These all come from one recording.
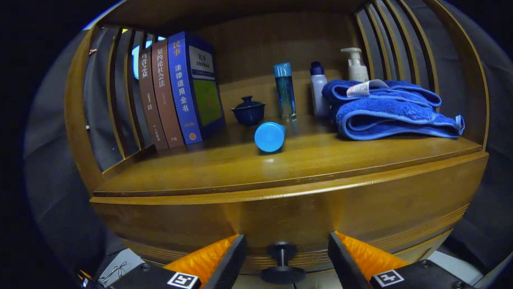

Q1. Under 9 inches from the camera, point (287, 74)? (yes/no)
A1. no

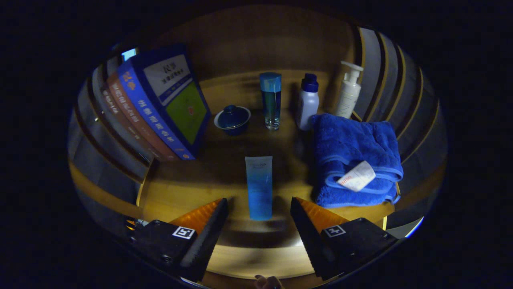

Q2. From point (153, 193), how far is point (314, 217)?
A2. ~11.7 inches

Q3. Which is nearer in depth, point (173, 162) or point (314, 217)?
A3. point (314, 217)

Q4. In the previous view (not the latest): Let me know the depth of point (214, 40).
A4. ~19.2 inches

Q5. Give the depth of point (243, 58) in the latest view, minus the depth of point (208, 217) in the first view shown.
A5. 3.1 inches

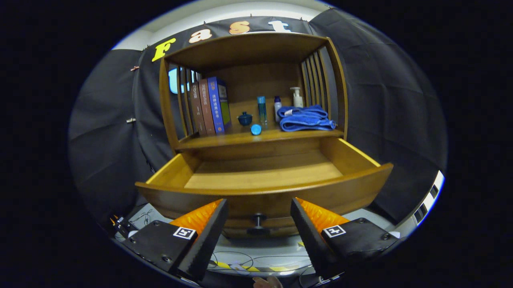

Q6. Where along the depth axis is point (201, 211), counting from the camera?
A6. ~4.2 inches

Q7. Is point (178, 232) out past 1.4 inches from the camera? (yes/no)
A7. yes

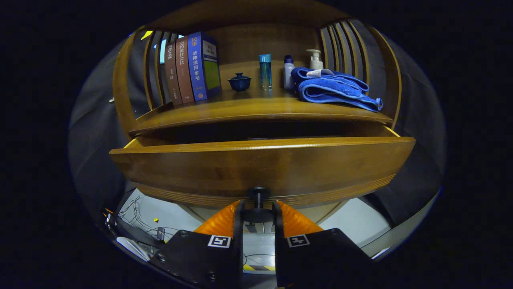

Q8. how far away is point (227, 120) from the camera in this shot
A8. ~7.2 inches

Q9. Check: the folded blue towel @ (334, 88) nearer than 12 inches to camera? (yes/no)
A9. yes

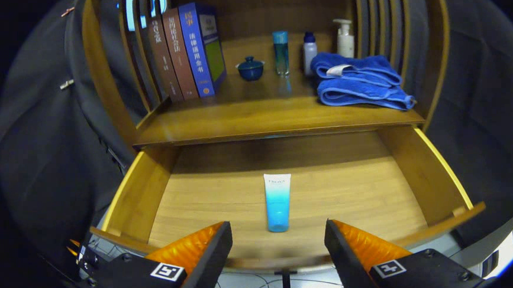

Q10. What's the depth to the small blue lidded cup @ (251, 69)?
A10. ~19.7 inches

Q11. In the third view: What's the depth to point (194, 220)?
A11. ~3.4 inches

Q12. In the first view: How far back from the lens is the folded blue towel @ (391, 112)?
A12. ~6.8 inches

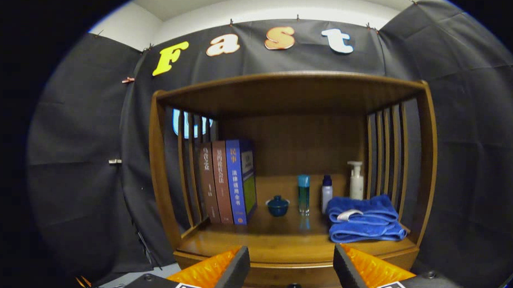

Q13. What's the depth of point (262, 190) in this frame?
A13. ~29.1 inches

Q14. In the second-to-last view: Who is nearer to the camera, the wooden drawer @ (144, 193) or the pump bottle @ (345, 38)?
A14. the wooden drawer

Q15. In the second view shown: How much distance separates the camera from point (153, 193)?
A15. ~7.8 inches

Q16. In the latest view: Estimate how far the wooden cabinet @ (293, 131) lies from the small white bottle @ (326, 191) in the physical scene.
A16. ~12.0 inches

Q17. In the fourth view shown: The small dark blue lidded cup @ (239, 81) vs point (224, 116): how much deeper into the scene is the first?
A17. ~7.5 inches

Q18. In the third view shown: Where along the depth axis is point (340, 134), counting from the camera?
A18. ~13.6 inches

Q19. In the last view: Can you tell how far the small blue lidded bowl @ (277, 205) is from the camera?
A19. ~22.9 inches

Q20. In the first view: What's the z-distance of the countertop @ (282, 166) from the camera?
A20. ~6.2 inches

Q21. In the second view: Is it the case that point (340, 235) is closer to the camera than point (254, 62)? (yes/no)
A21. yes

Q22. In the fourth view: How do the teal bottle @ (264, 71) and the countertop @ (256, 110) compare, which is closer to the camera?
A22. the countertop

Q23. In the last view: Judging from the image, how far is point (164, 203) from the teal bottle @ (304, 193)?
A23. ~17.8 inches

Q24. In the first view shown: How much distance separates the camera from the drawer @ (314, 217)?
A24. ~4.6 inches

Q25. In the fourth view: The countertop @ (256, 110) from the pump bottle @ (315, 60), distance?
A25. ~16.2 inches

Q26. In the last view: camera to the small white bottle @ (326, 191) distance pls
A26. ~22.5 inches

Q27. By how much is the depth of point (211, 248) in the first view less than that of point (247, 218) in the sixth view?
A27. 17.3 inches

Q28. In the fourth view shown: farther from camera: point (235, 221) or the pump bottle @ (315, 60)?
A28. the pump bottle @ (315, 60)

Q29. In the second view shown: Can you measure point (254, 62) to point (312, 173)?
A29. ~10.8 inches

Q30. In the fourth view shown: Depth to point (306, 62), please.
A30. ~16.7 inches

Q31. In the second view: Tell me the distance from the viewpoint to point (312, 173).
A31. ~8.0 inches

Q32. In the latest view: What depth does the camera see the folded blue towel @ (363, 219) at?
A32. ~13.7 inches

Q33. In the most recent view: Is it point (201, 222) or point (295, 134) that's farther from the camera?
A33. point (295, 134)

